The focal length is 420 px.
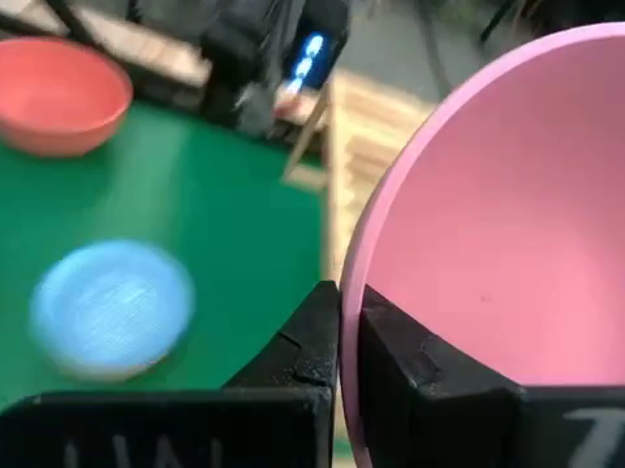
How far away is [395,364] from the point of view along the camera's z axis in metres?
0.068

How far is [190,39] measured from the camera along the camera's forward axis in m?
0.727

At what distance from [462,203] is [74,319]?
334 mm

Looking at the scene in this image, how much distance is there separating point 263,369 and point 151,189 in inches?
18.91

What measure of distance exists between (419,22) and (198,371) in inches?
159.95

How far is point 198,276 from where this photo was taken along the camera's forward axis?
457 mm

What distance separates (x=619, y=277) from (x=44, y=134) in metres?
0.471

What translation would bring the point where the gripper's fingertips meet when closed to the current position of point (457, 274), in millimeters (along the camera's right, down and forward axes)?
(36, -6, 24)

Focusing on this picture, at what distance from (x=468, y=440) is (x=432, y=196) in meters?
0.085

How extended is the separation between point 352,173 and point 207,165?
247 millimetres

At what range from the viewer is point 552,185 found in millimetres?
136

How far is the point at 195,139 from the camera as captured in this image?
0.584 meters

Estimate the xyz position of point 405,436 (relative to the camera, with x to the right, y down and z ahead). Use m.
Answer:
(0.014, 0.031, 0.065)

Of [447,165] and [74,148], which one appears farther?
[74,148]

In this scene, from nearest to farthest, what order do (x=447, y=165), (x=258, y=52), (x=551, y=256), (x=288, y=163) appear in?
(x=447, y=165) < (x=551, y=256) < (x=258, y=52) < (x=288, y=163)

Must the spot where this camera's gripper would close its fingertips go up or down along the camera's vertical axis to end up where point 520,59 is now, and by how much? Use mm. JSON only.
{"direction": "up", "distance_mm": 60}

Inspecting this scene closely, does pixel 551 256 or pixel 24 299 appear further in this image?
pixel 24 299

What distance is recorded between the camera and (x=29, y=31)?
55.9 cm

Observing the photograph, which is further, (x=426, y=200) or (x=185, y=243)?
(x=185, y=243)

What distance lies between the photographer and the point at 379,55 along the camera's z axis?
9.766 feet

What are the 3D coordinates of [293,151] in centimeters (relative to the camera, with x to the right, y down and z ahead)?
(-2.6, -11.3, 58.1)

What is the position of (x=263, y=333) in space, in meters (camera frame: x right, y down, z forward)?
(-0.052, 0.104, 0.446)

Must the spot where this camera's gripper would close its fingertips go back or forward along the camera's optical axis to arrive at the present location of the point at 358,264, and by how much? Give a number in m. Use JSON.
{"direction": "back", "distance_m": 0.020}

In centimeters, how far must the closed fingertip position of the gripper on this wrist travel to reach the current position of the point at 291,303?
38.0

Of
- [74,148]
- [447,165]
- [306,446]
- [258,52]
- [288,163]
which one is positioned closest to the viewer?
[306,446]

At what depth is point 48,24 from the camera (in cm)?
58.8

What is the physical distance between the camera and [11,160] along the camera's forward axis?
450 mm
